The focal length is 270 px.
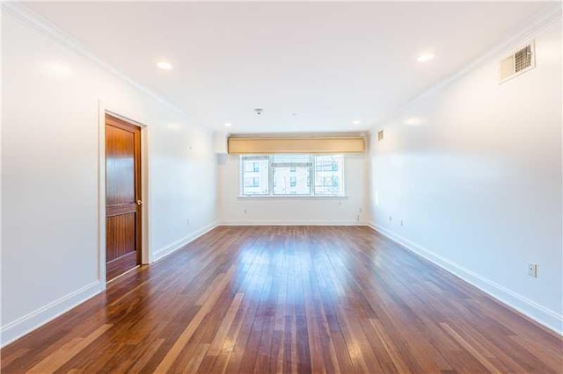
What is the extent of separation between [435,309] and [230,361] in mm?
1835

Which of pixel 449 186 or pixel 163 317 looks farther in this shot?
pixel 449 186

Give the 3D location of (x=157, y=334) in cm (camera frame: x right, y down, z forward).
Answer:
(-93, 110, 206)

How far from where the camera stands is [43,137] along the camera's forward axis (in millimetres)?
2256

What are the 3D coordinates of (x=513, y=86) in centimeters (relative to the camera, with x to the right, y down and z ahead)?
(211, -92, 250)

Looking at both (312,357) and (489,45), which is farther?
(489,45)

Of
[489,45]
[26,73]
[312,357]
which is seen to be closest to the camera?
[312,357]

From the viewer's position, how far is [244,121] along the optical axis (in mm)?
5750

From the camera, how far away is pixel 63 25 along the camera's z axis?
2.25m

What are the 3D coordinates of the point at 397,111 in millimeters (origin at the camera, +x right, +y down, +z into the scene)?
(2119, -1377, 5027)

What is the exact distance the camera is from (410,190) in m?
4.62

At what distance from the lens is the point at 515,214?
246 cm

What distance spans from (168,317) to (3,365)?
0.98m

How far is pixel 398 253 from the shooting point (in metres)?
4.40

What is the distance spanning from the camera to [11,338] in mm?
1951

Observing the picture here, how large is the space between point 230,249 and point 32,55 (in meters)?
3.47

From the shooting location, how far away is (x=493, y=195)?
2.73 metres

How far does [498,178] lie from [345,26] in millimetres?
2051

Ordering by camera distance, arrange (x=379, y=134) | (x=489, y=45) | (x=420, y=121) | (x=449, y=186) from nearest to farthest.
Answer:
(x=489, y=45)
(x=449, y=186)
(x=420, y=121)
(x=379, y=134)

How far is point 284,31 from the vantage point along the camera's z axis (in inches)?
92.8

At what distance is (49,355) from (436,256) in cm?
415

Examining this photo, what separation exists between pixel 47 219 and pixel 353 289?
2.90 meters

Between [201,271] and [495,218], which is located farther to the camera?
[201,271]
